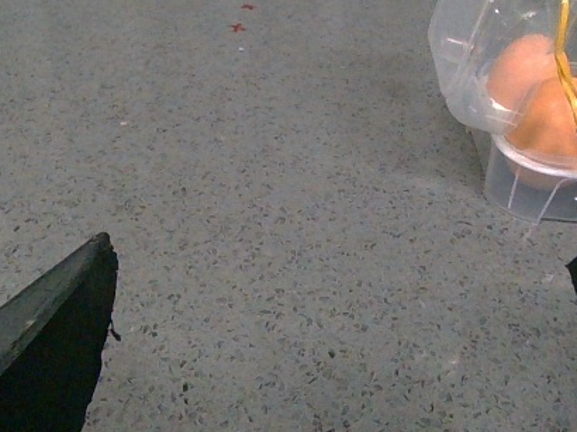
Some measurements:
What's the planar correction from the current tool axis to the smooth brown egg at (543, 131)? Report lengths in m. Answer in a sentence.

It's 0.100 meters right and 0.050 meters down in the gripper's frame.

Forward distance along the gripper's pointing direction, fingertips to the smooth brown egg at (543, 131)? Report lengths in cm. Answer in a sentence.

Counting only the direction the gripper points, the smooth brown egg at (543, 131) is ahead of the jaw tips by 13.4 centimeters.

